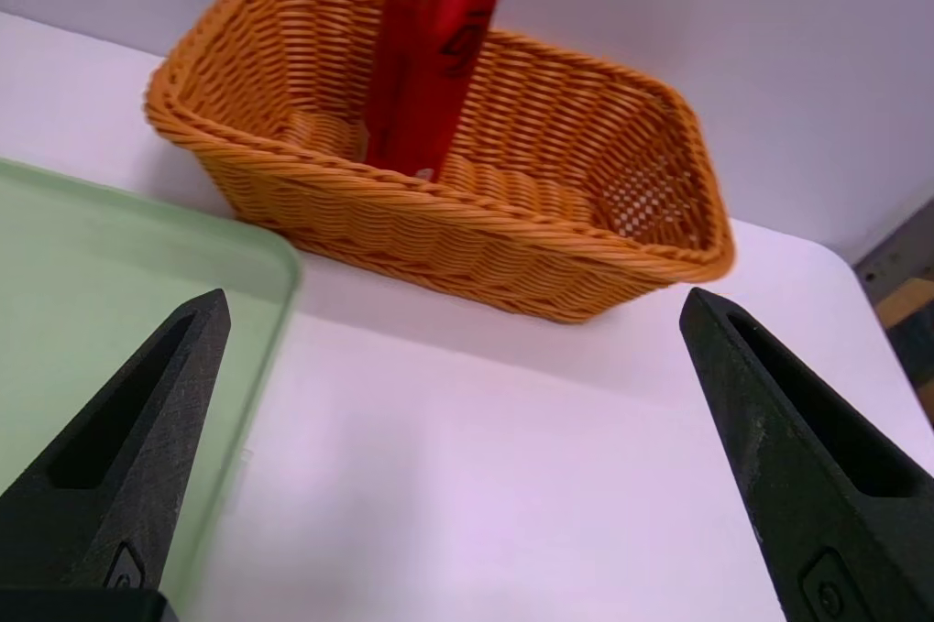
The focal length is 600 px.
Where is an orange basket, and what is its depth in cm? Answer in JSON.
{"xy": [557, 250], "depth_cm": 26.9}
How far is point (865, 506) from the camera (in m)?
0.070
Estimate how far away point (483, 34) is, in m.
0.294
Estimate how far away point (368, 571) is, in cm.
24.2
